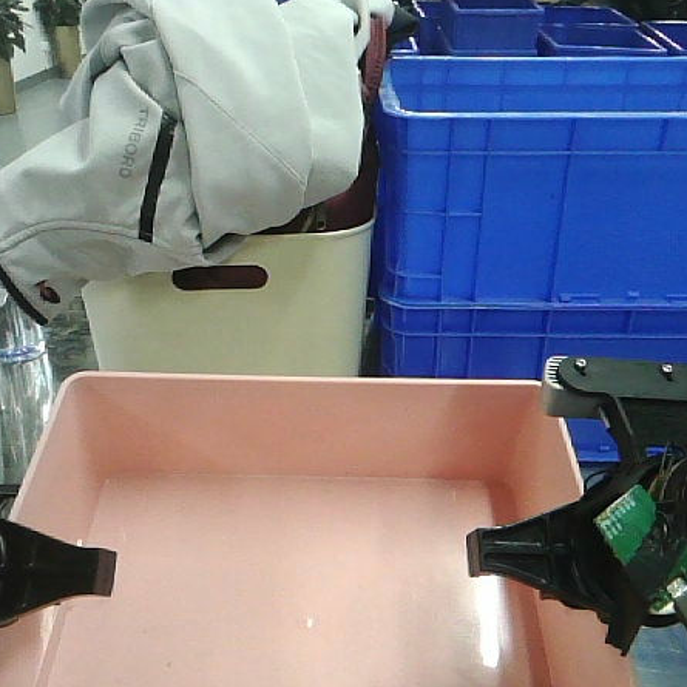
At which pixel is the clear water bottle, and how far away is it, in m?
(10, 321), 0.874 m
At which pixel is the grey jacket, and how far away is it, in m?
(203, 111), 0.482 m
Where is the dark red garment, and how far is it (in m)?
(355, 209), 0.638 m
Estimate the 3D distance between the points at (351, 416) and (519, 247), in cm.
21.8
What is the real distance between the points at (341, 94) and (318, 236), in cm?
11.2
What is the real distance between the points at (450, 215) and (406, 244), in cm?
4.5
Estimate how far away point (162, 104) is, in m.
0.491
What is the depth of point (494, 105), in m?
0.871
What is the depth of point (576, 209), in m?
0.613
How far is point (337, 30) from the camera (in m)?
0.581
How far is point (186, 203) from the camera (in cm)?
49.4
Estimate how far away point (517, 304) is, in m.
0.640
